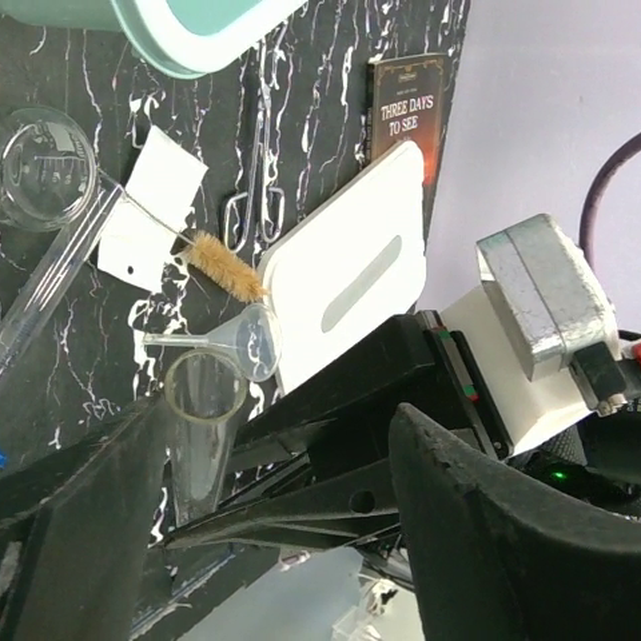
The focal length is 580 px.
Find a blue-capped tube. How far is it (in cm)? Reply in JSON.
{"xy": [40, 301], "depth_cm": 33.1}
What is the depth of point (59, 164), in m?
0.246
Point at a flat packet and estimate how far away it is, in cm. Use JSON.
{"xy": [152, 206], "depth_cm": 38.3}
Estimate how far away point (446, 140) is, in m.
0.806
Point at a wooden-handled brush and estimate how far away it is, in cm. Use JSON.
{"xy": [225, 265], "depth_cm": 43.9}
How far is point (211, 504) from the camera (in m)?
0.218
